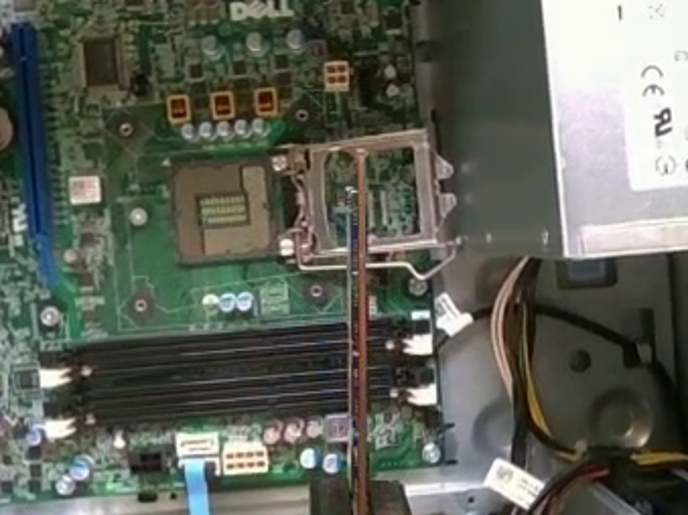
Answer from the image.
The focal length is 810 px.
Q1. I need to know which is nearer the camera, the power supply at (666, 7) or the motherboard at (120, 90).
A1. power supply

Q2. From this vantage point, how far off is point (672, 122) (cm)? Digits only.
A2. 20.6

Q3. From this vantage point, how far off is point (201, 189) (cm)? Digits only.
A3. 33.7

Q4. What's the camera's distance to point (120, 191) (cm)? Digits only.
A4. 33.7

